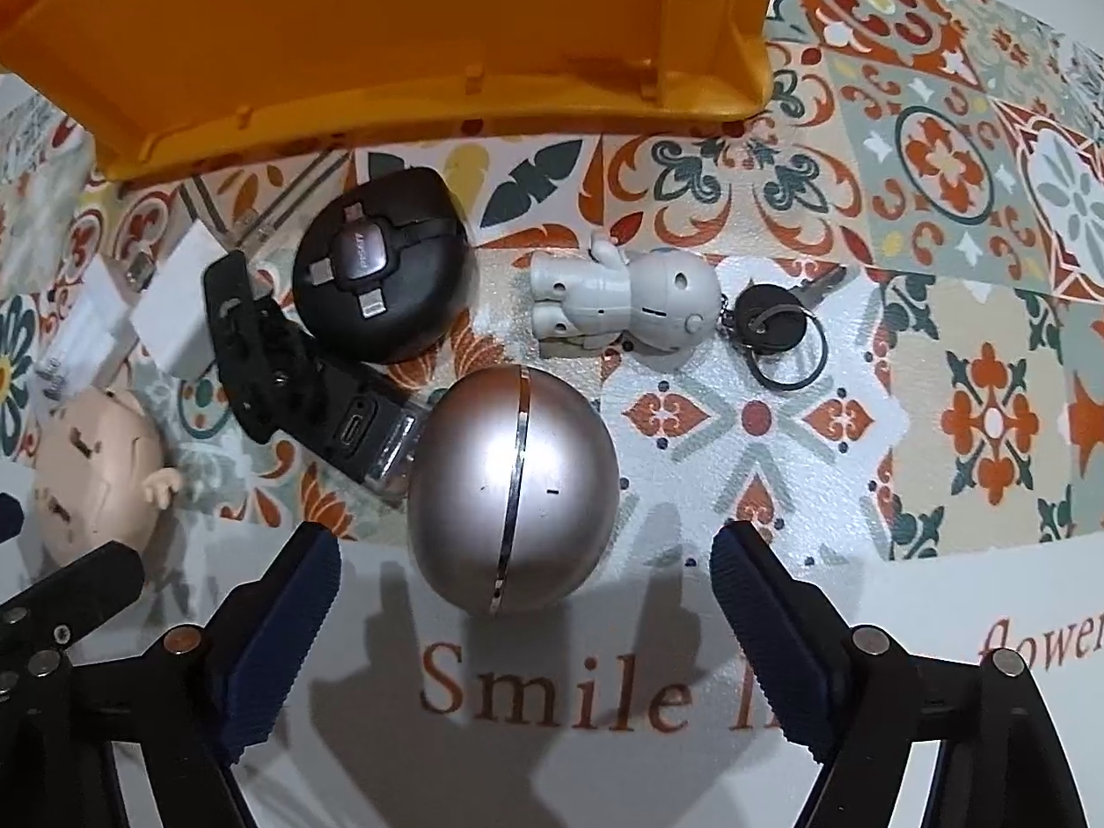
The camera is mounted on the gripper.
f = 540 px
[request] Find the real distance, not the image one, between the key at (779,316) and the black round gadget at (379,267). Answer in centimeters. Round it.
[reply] 11 cm
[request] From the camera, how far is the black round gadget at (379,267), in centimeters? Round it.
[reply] 14 cm
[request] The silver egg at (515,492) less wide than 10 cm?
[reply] yes
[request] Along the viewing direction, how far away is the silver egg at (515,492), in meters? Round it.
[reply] 0.12 m
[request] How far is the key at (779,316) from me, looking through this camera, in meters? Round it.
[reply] 0.14 m
